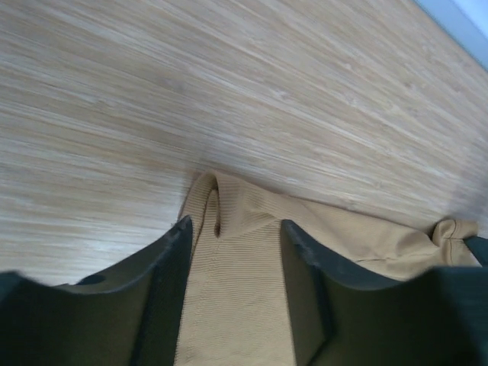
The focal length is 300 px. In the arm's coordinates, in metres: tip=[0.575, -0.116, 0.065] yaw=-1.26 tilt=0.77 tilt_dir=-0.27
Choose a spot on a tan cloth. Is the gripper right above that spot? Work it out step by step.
Tan cloth: pixel (234, 320)
Going straight down, the gripper lands at: (222, 210)
Gap right in the picture ≈ 0.021 m
Gap up in the picture ≈ -0.100 m
Picture right, in the arm's axes = (cos(yaw), sin(yaw)) = (cos(-1.26), sin(-1.26)) = (0.306, -0.952)
Picture up, in the arm's axes = (-sin(yaw), cos(yaw)) = (0.952, 0.306)
Move = gap right × picture right + gap up × picture up = 0.021 × (0.306, -0.952) + (-0.100) × (0.952, 0.306) = (-0.089, -0.051) m
Goal = tip + move = (0.575, -0.116) + (-0.089, -0.051) = (0.486, -0.167) m
Distance to move = √((-0.089)² + (-0.051)²) = 0.103 m
Lined up (within 0.02 m)? 0.103 ≥ 0.02, so no
